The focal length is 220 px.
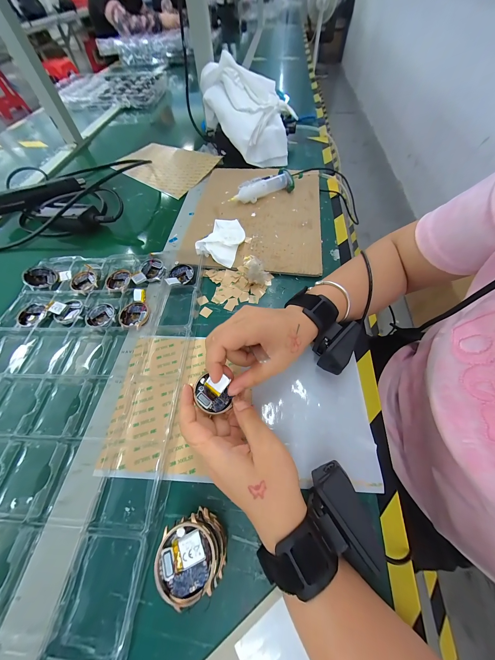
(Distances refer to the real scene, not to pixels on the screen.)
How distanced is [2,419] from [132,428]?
17.5 cm

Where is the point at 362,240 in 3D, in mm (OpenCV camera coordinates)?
(799, -623, 1538)

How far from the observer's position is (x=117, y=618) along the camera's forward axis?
179mm

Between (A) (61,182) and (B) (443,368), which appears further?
(A) (61,182)

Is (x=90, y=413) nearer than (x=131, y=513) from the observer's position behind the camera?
No

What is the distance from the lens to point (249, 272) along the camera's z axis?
0.335 metres

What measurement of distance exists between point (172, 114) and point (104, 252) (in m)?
2.148

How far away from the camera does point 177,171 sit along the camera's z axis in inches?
22.43

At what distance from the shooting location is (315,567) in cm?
15.2

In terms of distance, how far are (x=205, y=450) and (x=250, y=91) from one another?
0.736 m

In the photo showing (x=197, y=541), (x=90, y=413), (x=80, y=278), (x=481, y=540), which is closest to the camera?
(x=197, y=541)

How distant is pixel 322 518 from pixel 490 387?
170 millimetres

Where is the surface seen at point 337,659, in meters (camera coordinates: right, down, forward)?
(0.059, 0.214, 0.143)

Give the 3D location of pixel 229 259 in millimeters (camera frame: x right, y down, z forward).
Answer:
(-31, -118, 372)

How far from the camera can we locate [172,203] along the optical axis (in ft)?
1.660

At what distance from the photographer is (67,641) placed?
0.171m

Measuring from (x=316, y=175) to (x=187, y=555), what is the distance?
25.14 inches

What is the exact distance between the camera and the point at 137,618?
0.181 metres

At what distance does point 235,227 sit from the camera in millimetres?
408

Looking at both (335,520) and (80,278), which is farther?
(80,278)

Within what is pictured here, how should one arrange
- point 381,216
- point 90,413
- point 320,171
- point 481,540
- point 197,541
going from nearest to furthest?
point 197,541
point 481,540
point 90,413
point 320,171
point 381,216

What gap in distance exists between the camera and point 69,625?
0.585 feet

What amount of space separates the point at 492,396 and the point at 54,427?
440 mm
